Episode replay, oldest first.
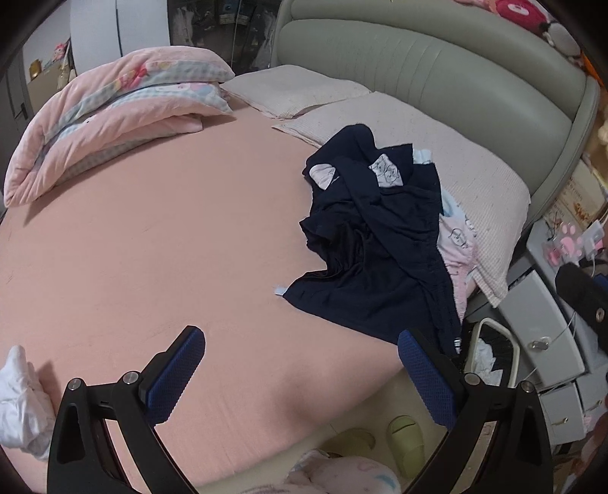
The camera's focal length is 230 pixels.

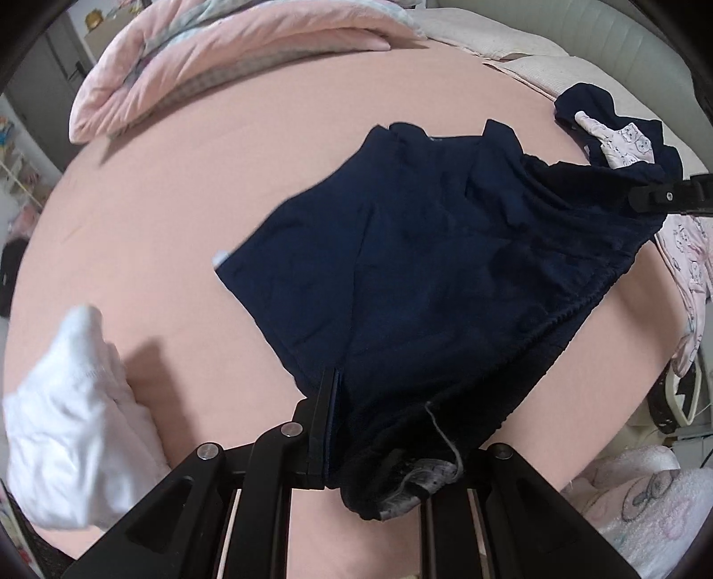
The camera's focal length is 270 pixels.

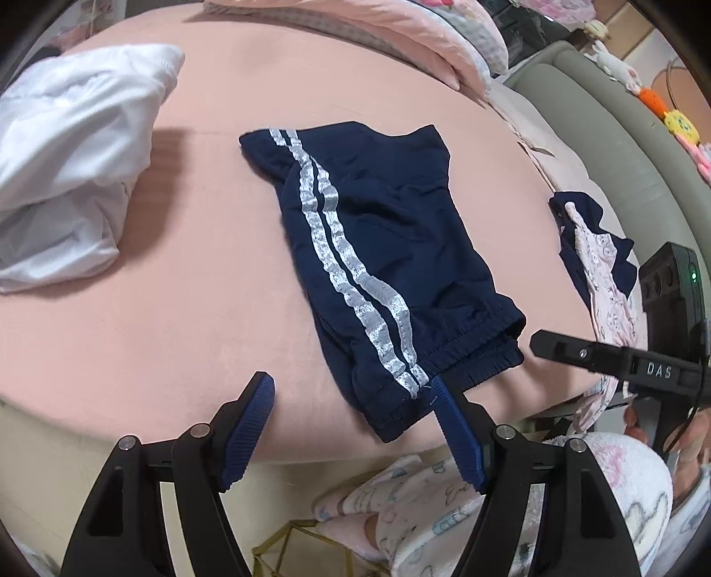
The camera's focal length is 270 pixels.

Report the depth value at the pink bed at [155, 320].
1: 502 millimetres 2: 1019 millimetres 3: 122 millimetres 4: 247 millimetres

3

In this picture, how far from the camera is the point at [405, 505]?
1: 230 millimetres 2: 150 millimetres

1

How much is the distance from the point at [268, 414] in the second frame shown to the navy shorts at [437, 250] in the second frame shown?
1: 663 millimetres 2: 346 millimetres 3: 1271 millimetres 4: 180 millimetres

4

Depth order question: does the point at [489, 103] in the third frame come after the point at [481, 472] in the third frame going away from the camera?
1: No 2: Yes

2

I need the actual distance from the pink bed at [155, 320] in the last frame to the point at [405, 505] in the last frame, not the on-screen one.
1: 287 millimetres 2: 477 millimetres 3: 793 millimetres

1

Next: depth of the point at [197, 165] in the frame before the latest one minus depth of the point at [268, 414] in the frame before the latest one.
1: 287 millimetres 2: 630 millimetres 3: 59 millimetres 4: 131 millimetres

4

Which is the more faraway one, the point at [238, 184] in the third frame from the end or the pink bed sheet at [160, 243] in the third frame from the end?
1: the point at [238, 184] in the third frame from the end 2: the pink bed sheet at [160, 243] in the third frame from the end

1

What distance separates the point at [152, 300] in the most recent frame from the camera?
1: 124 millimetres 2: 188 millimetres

1

